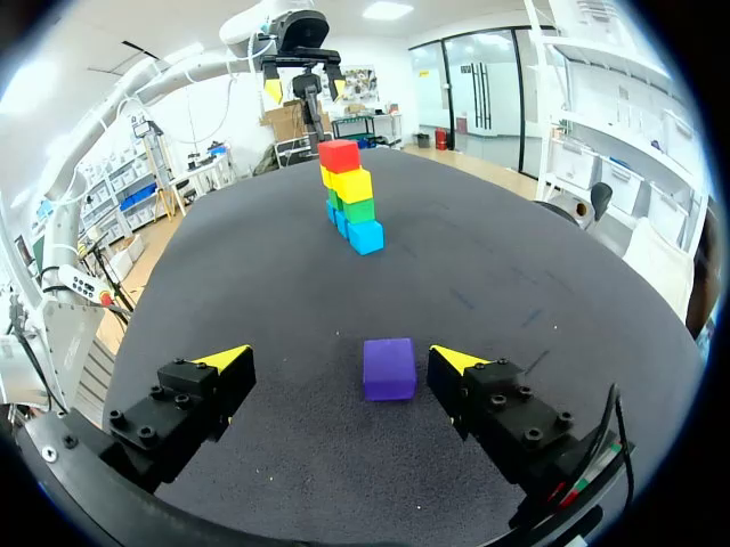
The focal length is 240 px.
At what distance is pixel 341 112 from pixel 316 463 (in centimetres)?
484.4

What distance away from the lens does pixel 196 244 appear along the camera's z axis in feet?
1.200

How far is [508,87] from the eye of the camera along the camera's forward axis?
2239 millimetres

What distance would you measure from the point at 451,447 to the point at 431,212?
301 mm

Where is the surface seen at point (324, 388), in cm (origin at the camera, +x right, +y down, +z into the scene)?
(-1.7, 8.3, 14.8)

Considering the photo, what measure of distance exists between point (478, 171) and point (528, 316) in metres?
3.439

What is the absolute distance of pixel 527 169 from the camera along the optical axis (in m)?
2.650

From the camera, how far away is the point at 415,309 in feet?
0.636

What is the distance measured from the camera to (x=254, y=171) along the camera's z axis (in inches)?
150.26

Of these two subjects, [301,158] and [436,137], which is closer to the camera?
[301,158]

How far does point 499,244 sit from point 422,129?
530.5cm

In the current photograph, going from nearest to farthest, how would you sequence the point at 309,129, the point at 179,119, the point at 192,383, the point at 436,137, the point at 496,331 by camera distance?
the point at 192,383
the point at 496,331
the point at 309,129
the point at 179,119
the point at 436,137

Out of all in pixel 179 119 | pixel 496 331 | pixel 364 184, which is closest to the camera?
pixel 496 331

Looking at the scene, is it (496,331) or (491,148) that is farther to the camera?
(491,148)

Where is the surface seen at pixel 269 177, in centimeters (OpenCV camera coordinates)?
(-23.4, -26.1, 65.2)

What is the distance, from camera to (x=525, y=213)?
0.982 ft

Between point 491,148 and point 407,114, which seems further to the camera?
point 407,114

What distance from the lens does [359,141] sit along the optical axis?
154.56 inches

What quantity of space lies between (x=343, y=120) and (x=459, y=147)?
2.206 metres

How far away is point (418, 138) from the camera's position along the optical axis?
167.24 inches

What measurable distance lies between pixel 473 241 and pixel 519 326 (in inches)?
5.15

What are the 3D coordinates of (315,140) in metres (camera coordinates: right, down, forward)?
(-0.378, -1.393, 2.421)

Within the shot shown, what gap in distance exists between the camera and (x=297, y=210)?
0.405 meters
